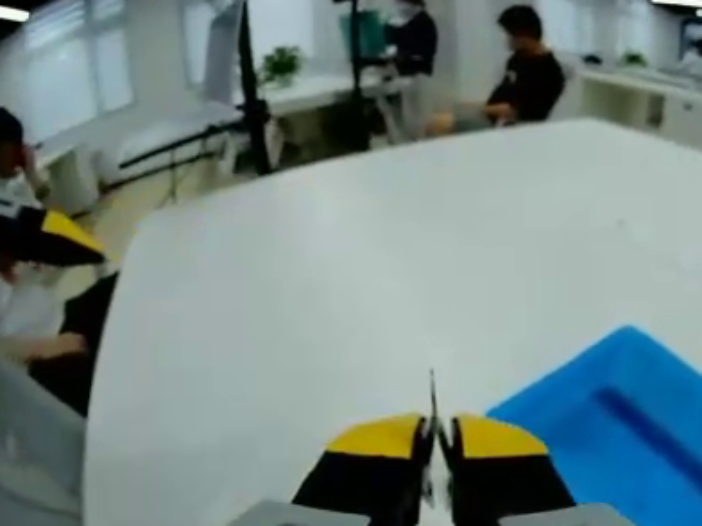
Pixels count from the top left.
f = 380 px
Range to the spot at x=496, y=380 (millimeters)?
244 millimeters.
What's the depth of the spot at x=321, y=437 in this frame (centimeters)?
23.0 centimeters.
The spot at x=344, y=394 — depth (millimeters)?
258 millimeters.
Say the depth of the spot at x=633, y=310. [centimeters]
26.3 centimeters.
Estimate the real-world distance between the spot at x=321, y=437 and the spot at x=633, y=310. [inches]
10.8 inches.
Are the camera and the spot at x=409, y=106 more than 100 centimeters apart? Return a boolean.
True
